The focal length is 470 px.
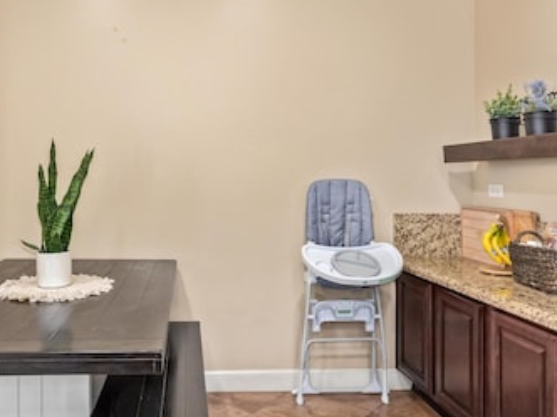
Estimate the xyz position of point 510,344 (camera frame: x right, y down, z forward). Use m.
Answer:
(0.96, 0.57, 2.25)

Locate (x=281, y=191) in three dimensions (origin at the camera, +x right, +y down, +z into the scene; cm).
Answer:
(-1, -12, 312)

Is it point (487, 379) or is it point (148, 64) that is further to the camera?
point (148, 64)

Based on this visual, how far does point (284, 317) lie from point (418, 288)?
33.0 inches

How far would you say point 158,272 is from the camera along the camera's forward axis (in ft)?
8.06

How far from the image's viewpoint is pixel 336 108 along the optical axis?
3.17 meters

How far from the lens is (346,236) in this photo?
308 cm

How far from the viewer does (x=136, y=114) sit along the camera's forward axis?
9.49 feet

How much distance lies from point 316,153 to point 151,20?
1.36 metres

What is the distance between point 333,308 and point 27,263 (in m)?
1.81

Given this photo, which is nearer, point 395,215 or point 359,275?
point 359,275

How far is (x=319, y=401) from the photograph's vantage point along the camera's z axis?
308 centimetres

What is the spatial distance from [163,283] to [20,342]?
0.92 metres

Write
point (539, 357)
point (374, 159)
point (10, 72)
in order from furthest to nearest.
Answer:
point (374, 159)
point (10, 72)
point (539, 357)

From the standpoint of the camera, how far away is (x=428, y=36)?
10.7 ft

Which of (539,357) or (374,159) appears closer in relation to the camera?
(539,357)

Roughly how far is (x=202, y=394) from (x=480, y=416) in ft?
4.62

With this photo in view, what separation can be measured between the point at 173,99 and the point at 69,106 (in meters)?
0.66

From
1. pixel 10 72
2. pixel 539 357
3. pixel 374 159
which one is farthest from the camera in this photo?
pixel 374 159

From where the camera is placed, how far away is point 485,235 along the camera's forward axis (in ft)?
9.39

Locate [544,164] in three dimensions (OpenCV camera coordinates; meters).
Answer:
(1.38, -0.25, 2.77)

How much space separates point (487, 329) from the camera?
7.88 ft

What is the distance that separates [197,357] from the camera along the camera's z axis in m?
2.20
